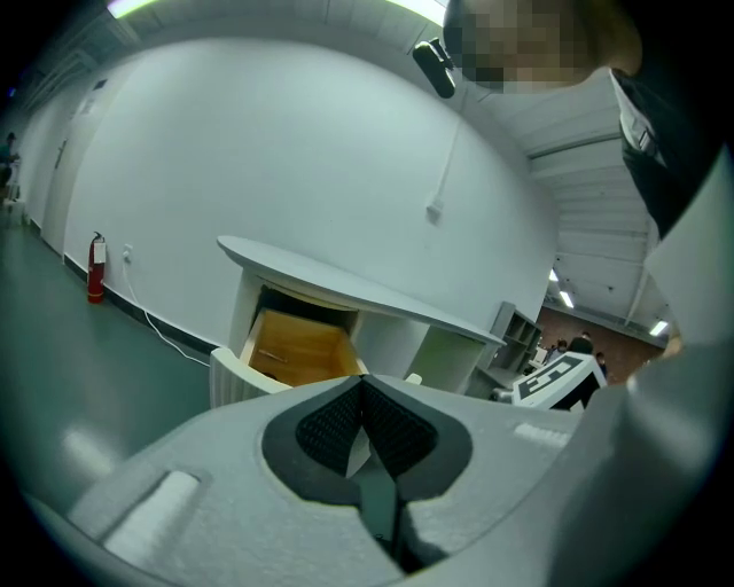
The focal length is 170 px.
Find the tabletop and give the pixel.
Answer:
[354, 287]

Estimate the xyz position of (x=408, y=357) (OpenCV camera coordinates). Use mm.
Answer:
(278, 445, 1092)

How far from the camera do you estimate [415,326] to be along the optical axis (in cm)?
105.8

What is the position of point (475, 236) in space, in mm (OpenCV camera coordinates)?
(751, -374, 1058)

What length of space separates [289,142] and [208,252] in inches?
27.45

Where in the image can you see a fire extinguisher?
[96,268]

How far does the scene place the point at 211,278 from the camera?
0.709m

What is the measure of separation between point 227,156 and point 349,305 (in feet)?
3.389

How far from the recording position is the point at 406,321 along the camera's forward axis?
1.028m

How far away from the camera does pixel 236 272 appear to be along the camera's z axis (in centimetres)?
74.1

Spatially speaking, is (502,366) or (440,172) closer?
(440,172)

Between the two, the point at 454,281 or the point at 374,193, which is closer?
the point at 374,193

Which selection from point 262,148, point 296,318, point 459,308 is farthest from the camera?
point 459,308

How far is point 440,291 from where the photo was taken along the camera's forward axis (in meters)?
1.065

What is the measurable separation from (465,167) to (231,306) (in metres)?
1.663

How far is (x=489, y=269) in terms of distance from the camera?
115.4 cm

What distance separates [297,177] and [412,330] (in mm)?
1078

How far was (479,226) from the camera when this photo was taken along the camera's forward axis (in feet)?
3.459

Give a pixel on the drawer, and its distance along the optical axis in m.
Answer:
(297,350), 0.429 m

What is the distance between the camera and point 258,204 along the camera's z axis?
2.333 feet
